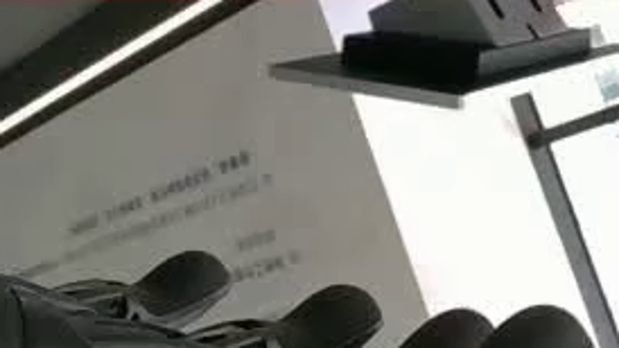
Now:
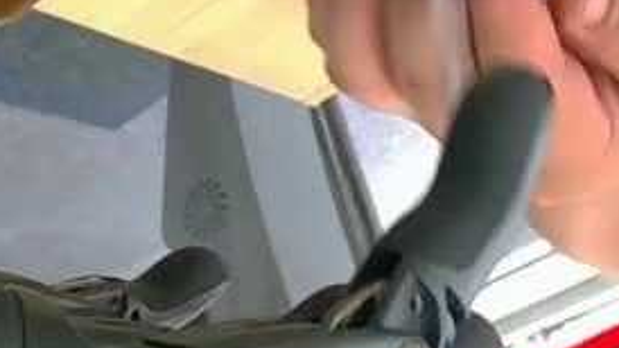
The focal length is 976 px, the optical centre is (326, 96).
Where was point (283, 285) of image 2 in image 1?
out of view
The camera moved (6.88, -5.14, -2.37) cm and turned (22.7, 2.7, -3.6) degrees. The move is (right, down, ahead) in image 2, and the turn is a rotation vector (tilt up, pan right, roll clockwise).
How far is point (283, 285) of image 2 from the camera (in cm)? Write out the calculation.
Same point in image 1: out of view, so can't triangulate
Estimated depth: about 110.3 cm
